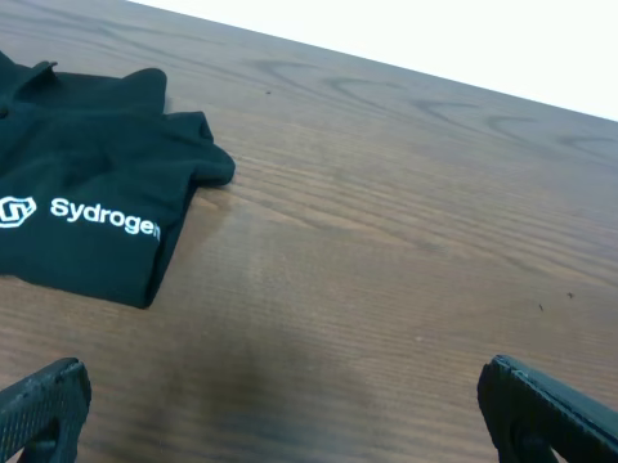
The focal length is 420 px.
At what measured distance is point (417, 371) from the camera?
26.1cm

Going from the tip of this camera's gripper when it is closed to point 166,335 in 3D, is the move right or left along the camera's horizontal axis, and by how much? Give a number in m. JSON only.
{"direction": "left", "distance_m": 0.075}

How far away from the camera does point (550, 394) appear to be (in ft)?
0.250

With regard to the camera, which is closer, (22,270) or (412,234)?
(22,270)

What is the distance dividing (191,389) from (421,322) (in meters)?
0.157

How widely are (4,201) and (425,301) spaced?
26.9 centimetres

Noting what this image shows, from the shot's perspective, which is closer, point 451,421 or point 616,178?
point 451,421

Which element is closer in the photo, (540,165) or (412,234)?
(412,234)

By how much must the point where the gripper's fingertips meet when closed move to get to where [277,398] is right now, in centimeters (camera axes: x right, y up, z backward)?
(-1.1, -5.7, -13.1)

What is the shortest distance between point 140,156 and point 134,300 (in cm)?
10.7

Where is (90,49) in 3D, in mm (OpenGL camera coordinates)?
(-229, 191, -423)

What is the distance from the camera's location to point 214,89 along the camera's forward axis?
0.427 m

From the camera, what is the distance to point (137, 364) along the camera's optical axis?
21.8 cm

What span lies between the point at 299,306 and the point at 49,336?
144mm

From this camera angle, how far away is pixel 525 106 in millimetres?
597

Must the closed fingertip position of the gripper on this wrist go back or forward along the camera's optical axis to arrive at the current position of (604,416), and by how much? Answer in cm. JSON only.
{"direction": "back", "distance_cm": 2.7}

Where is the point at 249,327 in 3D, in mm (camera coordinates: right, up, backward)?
(-36, -58, -251)

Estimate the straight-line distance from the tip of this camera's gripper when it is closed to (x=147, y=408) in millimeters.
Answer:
144

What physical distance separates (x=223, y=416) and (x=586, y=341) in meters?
0.267

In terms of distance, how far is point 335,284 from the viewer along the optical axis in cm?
29.1

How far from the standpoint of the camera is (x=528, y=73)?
1.967 ft

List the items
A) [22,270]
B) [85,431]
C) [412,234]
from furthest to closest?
1. [412,234]
2. [22,270]
3. [85,431]

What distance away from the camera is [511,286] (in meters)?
0.335

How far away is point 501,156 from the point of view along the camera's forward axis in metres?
0.478

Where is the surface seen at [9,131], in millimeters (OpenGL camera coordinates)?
(-188, 63, -250)

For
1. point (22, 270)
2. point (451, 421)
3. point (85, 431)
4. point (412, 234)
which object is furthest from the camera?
point (412, 234)

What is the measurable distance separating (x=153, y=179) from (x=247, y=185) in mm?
88
